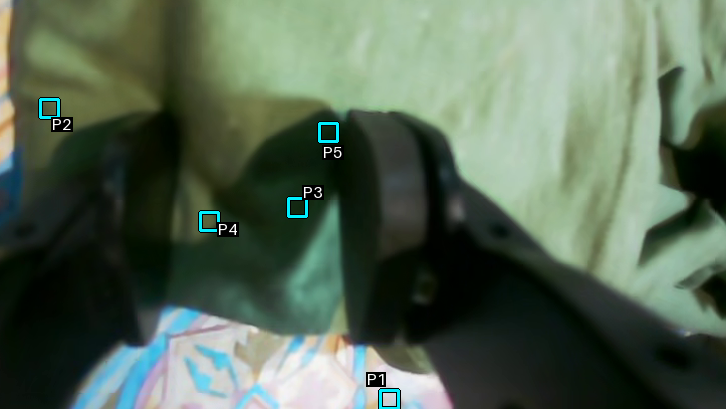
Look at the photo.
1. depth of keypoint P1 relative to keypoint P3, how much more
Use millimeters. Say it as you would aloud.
eighty-eight millimetres
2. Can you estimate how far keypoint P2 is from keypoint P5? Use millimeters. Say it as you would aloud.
fifty-four millimetres
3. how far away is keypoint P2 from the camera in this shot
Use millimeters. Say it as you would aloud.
ninety-three millimetres
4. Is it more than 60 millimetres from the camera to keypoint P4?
yes
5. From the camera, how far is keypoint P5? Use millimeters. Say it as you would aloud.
one hundred thirteen millimetres
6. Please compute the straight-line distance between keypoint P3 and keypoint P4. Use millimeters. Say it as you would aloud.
eighteen millimetres
